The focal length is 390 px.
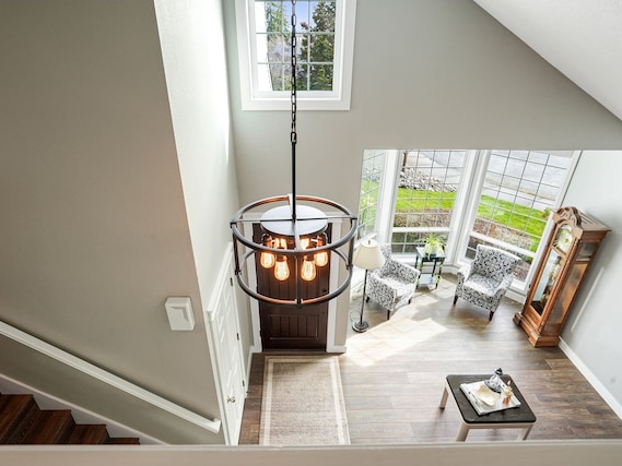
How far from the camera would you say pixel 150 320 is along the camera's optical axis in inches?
98.0

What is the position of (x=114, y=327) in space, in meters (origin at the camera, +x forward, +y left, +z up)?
(2.51, 1.31, -0.63)

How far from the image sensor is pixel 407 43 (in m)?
3.27

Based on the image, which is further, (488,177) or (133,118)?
(488,177)

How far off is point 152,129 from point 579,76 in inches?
132

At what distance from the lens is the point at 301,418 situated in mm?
4050

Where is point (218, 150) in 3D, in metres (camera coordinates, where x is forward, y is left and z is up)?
(2.98, 0.73, 0.65)

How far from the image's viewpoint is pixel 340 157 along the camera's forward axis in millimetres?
3681

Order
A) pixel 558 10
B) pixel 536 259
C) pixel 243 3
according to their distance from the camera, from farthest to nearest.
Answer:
pixel 536 259 → pixel 243 3 → pixel 558 10

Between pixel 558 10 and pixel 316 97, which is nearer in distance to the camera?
pixel 558 10

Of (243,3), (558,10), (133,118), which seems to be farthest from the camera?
(243,3)

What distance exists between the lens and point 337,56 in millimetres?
3426

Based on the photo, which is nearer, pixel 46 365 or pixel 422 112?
pixel 46 365

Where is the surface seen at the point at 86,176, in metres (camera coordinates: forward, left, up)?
(2.00, 1.19, 0.30)

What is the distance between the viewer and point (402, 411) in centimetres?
419

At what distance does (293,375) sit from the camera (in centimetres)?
454

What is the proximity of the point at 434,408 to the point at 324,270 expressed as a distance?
6.31ft

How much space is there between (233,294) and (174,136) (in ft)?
6.53

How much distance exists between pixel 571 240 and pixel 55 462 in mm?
5258

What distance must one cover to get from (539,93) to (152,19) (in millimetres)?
3241

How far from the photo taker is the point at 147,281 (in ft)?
7.65

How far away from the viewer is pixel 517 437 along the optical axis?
398cm

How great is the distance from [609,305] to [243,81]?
4.55 meters
